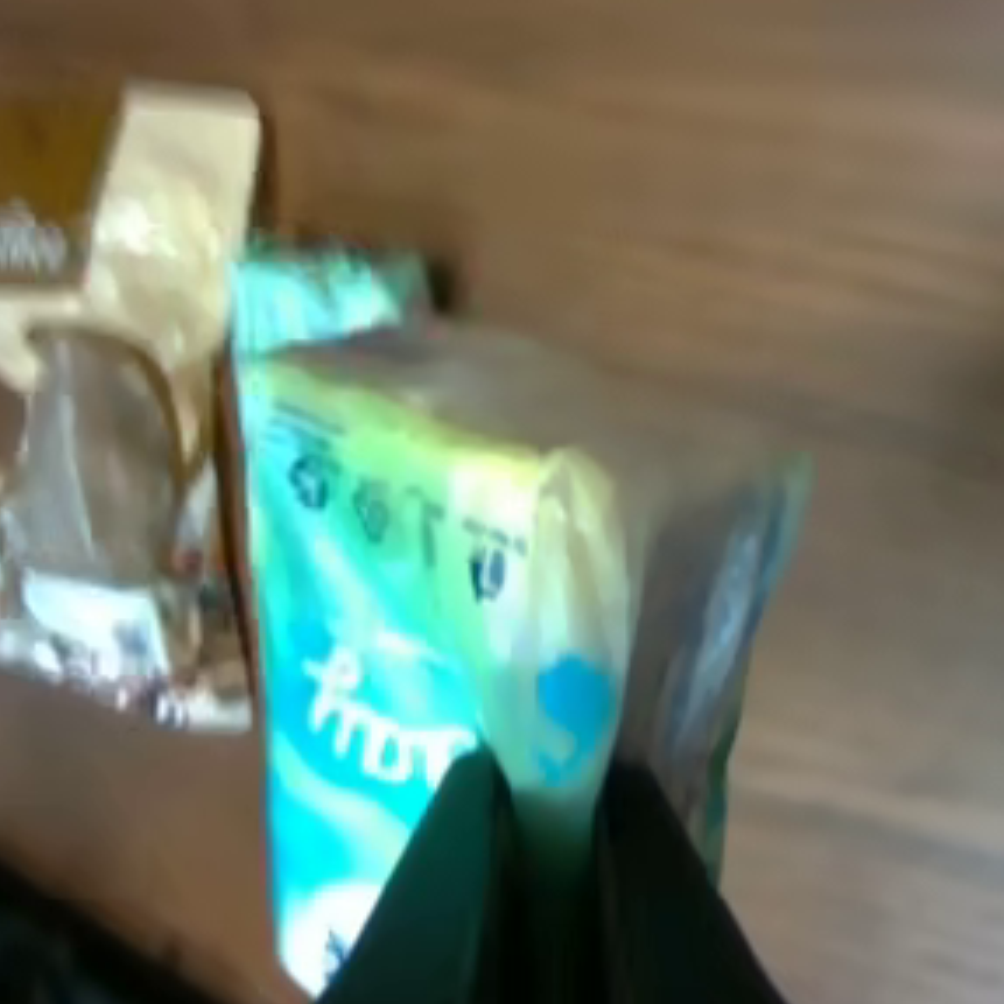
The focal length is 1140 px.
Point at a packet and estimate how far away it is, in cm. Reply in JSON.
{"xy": [71, 197], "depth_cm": 34.9}
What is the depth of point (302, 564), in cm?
10.7
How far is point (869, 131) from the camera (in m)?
0.261
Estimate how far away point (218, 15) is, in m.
0.363
